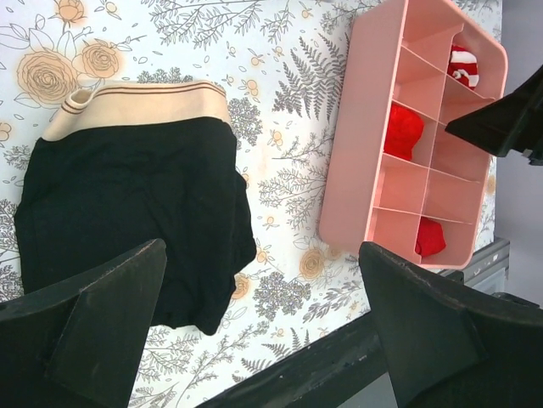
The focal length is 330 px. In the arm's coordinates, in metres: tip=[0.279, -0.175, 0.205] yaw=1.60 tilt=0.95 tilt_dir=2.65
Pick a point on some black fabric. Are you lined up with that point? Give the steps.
Black fabric: pixel (106, 190)
Going straight down, the gripper lands at: (153, 212)
Offset right in the picture: about -0.035 m
Offset up in the picture: about 0.019 m
Picture right, in the arm's axes = (cos(yaw), sin(yaw)) = (cos(1.60), sin(1.60)) = (-0.029, 1.000)
Picture up, in the arm's axes = (-sin(yaw), cos(yaw)) = (-1.000, -0.029)
Move = offset right * picture right + offset up * picture up = -0.035 * (-0.029, 1.000) + 0.019 * (-1.000, -0.029) = (-0.018, -0.036) m
New position = tip + move = (0.279, -0.175) + (-0.018, -0.036) = (0.261, -0.211) m
Length of the move = sqrt((-0.018)^2 + (-0.036)^2) = 0.040 m
Lined up (within 0.02 m)? 0.040 >= 0.02, so no
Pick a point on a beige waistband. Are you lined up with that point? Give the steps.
Beige waistband: pixel (123, 104)
Going straight down, the gripper lands at: (153, 212)
Offset right in the picture: about -0.020 m
Offset up in the picture: about 0.090 m
Picture right, in the arm's axes = (cos(yaw), sin(yaw)) = (cos(1.60), sin(1.60)) = (-0.029, 1.000)
Picture up, in the arm's axes = (-sin(yaw), cos(yaw)) = (-1.000, -0.029)
Move = offset right * picture right + offset up * picture up = -0.020 * (-0.029, 1.000) + 0.090 * (-1.000, -0.029) = (-0.089, -0.023) m
New position = tip + move = (0.279, -0.175) + (-0.089, -0.023) = (0.190, -0.198) m
Length of the move = sqrt((-0.089)^2 + (-0.023)^2) = 0.092 m
Lined up (within 0.02 m)? 0.092 >= 0.02, so no
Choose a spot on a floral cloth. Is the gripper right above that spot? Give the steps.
Floral cloth: pixel (276, 53)
Going straight down, the gripper lands at: (153, 212)
Offset right in the picture: about 0.135 m
Offset up in the picture: about 0.161 m
Picture right, in the arm's axes = (cos(yaw), sin(yaw)) = (cos(1.60), sin(1.60)) = (-0.029, 1.000)
Picture up, in the arm's axes = (-sin(yaw), cos(yaw)) = (-1.000, -0.029)
Move = offset right * picture right + offset up * picture up = 0.135 * (-0.029, 1.000) + 0.161 * (-1.000, -0.029) = (-0.165, 0.130) m
New position = tip + move = (0.279, -0.175) + (-0.165, 0.130) = (0.114, -0.045) m
Length of the move = sqrt((-0.165)^2 + 0.130^2) = 0.210 m
Lined up (within 0.02 m)? 0.210 >= 0.02, so no
